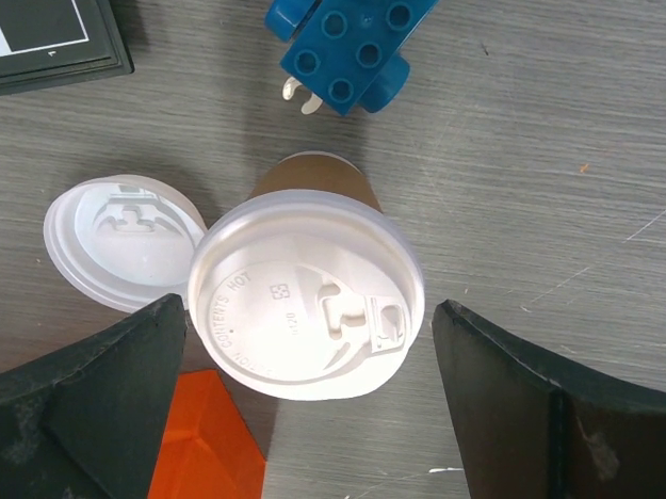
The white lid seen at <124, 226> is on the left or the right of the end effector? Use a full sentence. Compared with the jaws, the white lid seen at <124, 226> is off to the left.
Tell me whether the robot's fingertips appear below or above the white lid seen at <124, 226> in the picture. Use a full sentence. In the picture, the robot's fingertips are below the white lid seen at <124, 226>.
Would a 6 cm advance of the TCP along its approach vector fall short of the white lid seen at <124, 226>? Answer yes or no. yes
